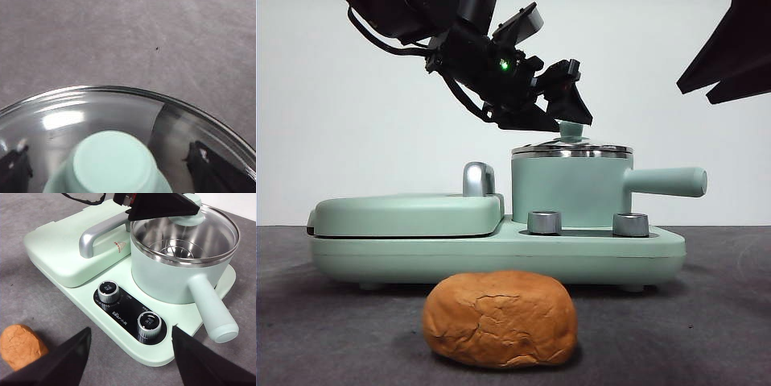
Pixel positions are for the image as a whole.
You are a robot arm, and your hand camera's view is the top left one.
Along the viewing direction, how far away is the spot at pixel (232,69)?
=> 0.450 meters.
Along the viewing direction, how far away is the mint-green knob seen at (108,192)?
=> 0.116 meters.
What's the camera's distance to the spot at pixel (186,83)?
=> 0.426 meters.
